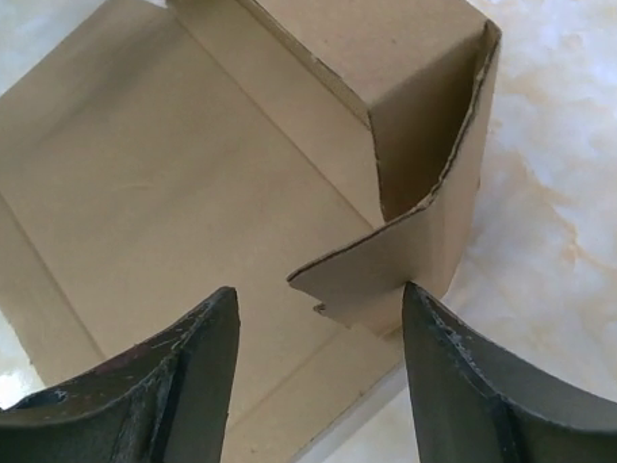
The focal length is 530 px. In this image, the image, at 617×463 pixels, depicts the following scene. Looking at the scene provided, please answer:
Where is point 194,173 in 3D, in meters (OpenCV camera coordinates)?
(-0.055, -0.028, 0.261)

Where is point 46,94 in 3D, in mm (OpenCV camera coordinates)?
(-143, -75, 294)

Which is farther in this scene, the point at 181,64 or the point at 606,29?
the point at 181,64

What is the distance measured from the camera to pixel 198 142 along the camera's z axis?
0.867ft

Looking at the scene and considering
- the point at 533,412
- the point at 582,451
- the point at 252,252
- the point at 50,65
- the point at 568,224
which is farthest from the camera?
the point at 50,65

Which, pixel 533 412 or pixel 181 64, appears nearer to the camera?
pixel 533 412

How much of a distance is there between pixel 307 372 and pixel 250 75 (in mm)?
146

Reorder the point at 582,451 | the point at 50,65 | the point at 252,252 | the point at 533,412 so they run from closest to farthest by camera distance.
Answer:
the point at 582,451 < the point at 533,412 < the point at 252,252 < the point at 50,65

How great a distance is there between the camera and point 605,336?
20.2cm

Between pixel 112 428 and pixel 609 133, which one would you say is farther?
pixel 609 133

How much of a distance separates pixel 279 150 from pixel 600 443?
0.722ft

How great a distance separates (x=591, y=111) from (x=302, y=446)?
0.617 ft

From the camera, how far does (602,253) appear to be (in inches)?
8.20

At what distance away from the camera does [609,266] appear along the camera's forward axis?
0.21 m

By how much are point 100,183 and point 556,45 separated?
8.98 inches

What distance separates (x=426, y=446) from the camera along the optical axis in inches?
4.53

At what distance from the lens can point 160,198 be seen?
0.863 feet

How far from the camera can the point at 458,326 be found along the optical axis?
0.11 meters

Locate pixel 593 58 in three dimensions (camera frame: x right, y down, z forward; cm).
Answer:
(12.5, -7.6, 22.5)

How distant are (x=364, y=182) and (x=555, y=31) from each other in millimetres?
110

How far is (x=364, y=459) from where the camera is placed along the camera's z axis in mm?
215

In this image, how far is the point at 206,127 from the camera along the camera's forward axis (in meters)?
0.27

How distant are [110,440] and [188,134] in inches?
8.67
